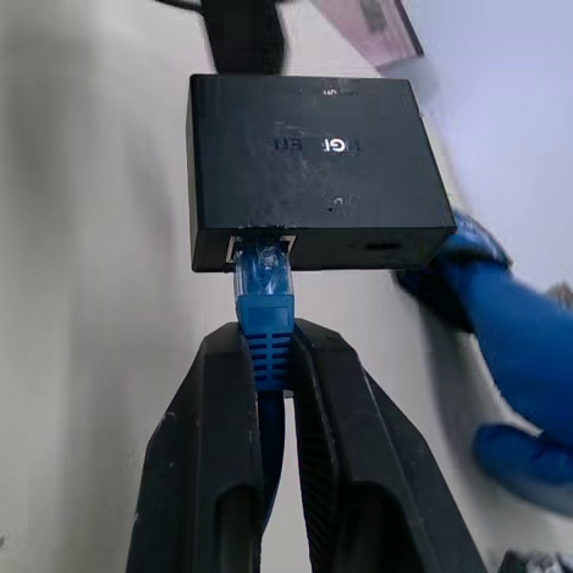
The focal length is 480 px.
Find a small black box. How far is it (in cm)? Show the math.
Pixel: (314, 161)
Edges: (190, 173), (437, 170)
Size in pixels = sqrt((437 - 190)^2 + (173 - 170)^2) = 247 px
Real size: about 5.3 cm
Distance = focal length * real size / size in pixels = 480 * 5.3 / 247 = 10.3 cm
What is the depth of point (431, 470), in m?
0.06
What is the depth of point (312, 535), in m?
0.07
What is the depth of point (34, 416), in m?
0.14
